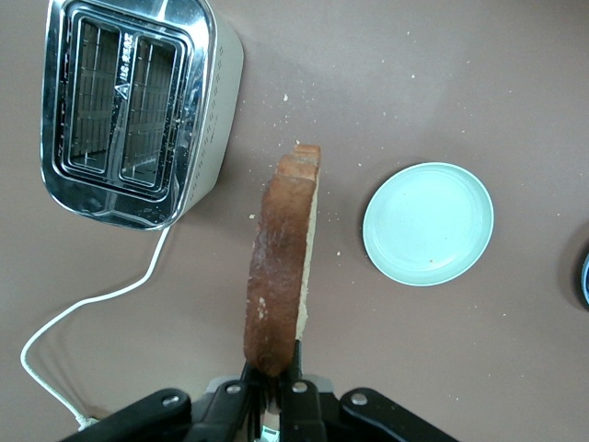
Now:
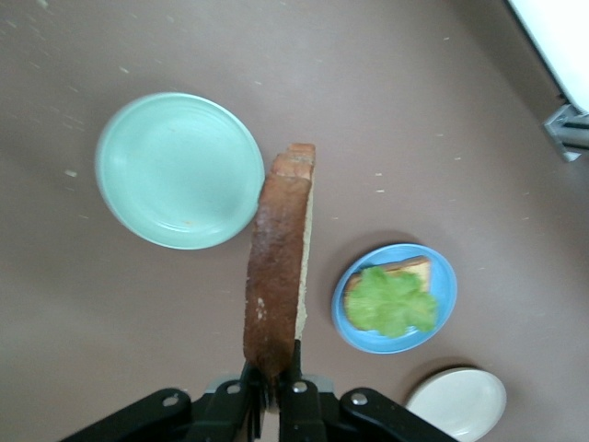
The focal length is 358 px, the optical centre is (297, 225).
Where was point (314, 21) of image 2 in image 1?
[498, 62]
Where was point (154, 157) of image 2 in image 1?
[396, 218]
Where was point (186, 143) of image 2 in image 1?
[418, 199]
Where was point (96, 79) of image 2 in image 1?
[341, 178]
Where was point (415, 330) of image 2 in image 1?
out of view
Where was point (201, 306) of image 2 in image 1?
[456, 324]
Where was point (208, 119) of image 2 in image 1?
[432, 174]
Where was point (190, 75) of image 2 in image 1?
[408, 146]
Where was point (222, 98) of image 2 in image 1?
[437, 153]
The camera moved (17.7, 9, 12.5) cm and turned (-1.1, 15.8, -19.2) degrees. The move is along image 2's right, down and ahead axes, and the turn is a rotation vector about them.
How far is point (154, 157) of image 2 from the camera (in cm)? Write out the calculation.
Match in image 1: (396, 218)
Lens distortion: small
Without the rotation = (396, 218) rotated by (1.1, -15.8, 19.2) degrees = (295, 227)
Shift in x = 295 - 154 = 141 px
Pixels from centre = 295 - 297 = -2 px
Depth = (focal length * move right - pixels from centre * move ahead) / shift = (358 * 17.7 - (-2) * 12.5) / 141 = (6336.6 - (-25)) / 141 = 6361.6 / 141 = 45.1 cm
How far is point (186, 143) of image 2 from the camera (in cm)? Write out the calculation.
Match in image 1: (418, 199)
Lens distortion: small
Without the rotation = (418, 199) rotated by (1.1, -15.8, 19.2) degrees = (320, 217)
Shift in x = 320 - 186 = 134 px
Pixels from centre = 320 - 297 = 23 px
Depth = (focal length * move right - pixels from centre * move ahead) / shift = (358 * 17.7 - 23 * 12.5) / 134 = (6336.6 - 287.5) / 134 = 6049.1 / 134 = 45.1 cm
